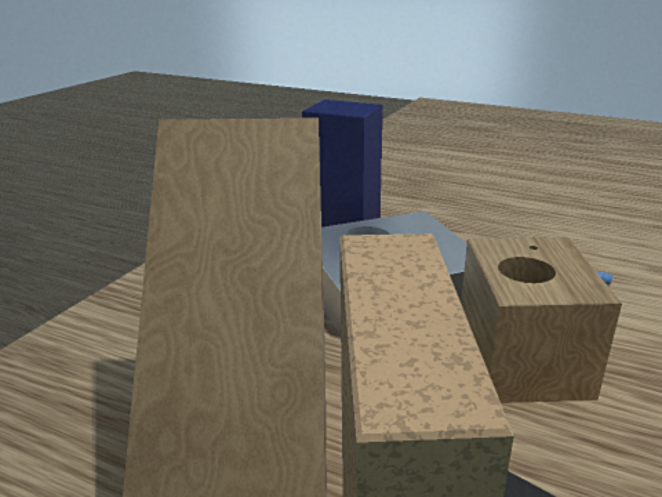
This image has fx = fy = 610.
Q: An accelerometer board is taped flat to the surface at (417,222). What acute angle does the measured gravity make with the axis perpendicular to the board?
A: 0 degrees
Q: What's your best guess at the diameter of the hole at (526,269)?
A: 2.9 cm
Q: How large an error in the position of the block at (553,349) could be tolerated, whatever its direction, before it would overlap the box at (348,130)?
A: 11.8 cm
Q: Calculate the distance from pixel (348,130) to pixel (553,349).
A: 21.4 cm
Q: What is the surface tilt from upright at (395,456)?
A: 0 degrees
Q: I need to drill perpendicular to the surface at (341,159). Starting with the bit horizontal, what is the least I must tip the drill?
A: 0 degrees
